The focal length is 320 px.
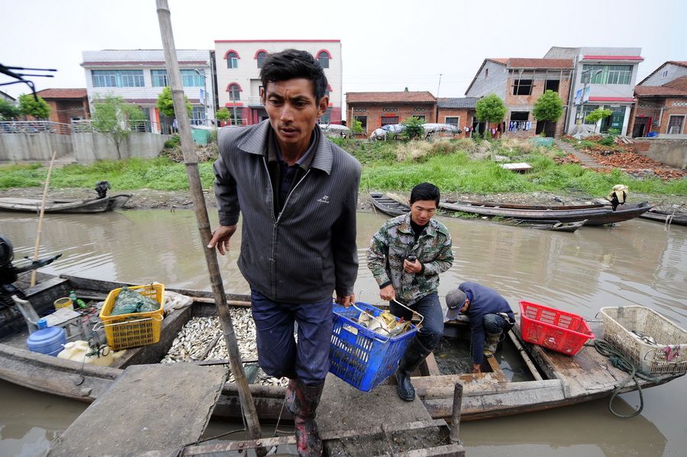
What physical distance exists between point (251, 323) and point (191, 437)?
217 cm

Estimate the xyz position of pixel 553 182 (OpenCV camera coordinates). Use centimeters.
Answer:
(1040, -227, 1612)

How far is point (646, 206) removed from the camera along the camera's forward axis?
973 centimetres

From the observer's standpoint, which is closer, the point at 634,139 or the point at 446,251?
the point at 446,251

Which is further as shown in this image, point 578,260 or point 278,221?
point 578,260

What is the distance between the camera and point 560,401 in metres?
2.83

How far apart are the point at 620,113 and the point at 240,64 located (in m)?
31.4

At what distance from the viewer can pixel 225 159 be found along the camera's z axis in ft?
5.94

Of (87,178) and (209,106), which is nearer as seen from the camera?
(87,178)

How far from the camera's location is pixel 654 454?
276cm

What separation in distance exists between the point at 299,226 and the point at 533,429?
2965mm

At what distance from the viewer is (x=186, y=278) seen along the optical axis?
639cm

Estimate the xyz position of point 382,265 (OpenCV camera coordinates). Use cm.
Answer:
(33, 31, 279)

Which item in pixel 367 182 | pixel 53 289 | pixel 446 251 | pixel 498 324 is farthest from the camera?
pixel 367 182

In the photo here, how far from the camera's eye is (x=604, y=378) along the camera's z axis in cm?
299

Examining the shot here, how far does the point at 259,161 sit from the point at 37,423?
132 inches

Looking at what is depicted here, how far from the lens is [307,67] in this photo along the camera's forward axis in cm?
151

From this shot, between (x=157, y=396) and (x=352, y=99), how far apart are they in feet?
92.7

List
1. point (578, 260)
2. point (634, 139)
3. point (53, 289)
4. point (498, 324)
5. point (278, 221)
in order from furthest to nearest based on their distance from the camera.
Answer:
point (634, 139), point (578, 260), point (53, 289), point (498, 324), point (278, 221)

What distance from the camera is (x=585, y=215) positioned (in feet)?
33.2

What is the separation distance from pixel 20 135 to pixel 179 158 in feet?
33.9

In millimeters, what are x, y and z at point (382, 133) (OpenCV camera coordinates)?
(2863, -7030, 24125)

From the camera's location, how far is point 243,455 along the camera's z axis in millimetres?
2051
